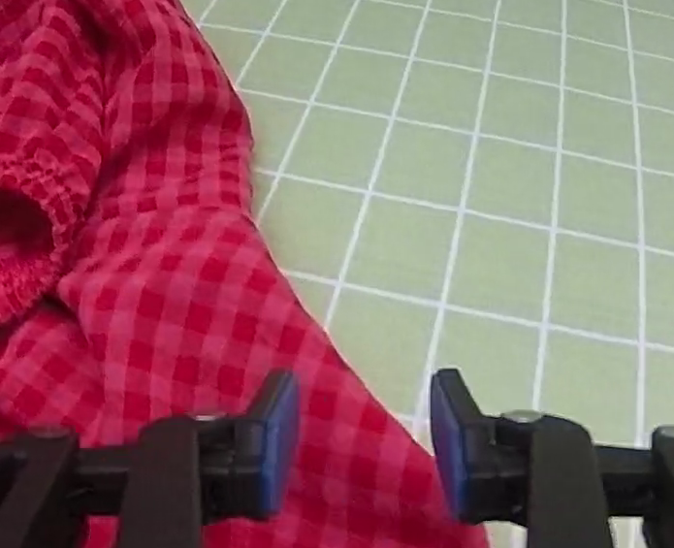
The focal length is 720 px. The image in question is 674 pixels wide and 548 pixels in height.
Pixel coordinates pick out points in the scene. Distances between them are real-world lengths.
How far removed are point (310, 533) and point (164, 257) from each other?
0.094 m

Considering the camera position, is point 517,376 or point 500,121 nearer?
point 517,376

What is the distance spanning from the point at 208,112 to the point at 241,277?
0.287ft

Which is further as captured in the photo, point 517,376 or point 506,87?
point 506,87

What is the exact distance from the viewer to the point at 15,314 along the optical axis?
0.222 metres

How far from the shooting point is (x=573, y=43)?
35.3cm

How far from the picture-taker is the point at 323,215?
28.1cm

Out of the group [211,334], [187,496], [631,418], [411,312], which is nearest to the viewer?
[187,496]

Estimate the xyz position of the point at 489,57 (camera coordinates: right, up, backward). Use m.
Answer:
(0.075, 0.106, -0.342)

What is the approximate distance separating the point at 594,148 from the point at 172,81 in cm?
18.4

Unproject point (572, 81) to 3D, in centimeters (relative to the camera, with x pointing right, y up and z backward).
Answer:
(11.5, 9.3, -33.3)

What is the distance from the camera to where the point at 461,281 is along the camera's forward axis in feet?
0.866

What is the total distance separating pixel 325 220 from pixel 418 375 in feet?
0.245

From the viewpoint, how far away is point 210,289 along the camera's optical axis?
0.212 metres

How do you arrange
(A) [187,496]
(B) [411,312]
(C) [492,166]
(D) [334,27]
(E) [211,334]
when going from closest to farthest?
(A) [187,496] → (E) [211,334] → (B) [411,312] → (C) [492,166] → (D) [334,27]

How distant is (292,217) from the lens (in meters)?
0.281

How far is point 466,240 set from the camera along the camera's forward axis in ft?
0.901

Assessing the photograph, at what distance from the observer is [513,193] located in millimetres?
289

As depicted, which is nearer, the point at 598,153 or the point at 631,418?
the point at 631,418

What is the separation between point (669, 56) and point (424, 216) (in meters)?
0.186

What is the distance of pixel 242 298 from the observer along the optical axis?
0.210m

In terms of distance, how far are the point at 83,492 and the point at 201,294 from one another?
127mm

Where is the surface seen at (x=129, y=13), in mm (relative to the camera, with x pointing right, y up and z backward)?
(-83, 101, -265)
